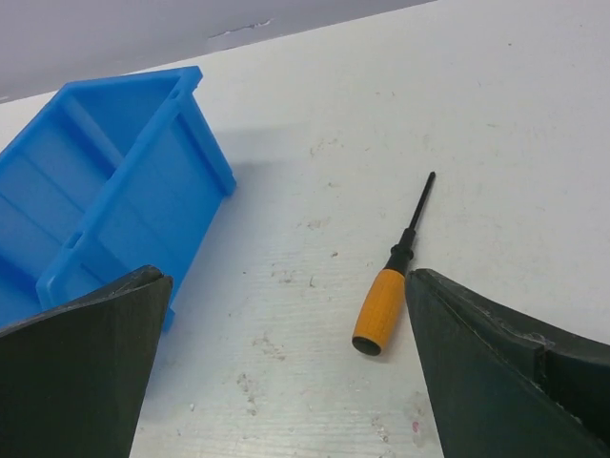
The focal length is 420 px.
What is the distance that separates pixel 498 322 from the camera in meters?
0.093

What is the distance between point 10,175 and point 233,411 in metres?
0.254

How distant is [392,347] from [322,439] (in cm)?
6.5

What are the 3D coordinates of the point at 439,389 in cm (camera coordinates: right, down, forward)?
(3.9, 4.6, 12.0)

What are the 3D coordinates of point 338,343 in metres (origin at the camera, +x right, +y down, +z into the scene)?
(0.021, 0.071, 0.260)

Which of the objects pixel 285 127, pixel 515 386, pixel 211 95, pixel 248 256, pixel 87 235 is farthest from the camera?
pixel 211 95

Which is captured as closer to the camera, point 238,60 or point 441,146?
point 441,146

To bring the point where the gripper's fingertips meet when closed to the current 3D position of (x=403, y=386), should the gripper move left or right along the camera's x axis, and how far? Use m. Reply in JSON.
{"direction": "right", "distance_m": 0.062}

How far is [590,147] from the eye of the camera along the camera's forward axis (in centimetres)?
30.2

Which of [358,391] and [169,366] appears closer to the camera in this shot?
[358,391]

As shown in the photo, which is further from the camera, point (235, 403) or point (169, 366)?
point (169, 366)

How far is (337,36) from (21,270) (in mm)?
412

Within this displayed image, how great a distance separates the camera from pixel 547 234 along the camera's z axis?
269mm

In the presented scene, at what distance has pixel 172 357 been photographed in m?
0.284

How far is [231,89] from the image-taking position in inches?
19.16

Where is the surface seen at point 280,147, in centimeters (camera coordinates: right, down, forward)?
(-2.2, -7.7, 39.3)

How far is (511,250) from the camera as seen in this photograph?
268 millimetres

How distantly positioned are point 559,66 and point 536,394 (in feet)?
1.250

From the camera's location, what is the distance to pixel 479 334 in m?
0.094

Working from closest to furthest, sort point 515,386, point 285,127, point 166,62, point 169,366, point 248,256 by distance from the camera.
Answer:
1. point 515,386
2. point 169,366
3. point 248,256
4. point 285,127
5. point 166,62

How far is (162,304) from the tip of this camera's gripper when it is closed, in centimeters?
4.5

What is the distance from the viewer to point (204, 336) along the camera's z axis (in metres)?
0.289

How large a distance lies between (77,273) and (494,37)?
421 mm

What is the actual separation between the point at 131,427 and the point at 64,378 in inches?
1.74

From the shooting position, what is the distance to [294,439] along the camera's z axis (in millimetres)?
232

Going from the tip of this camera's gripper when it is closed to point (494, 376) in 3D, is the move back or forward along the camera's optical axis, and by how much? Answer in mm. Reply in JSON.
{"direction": "back", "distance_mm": 61}

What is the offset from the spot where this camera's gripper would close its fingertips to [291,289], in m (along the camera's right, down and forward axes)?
(-0.003, 0.024, 0.144)
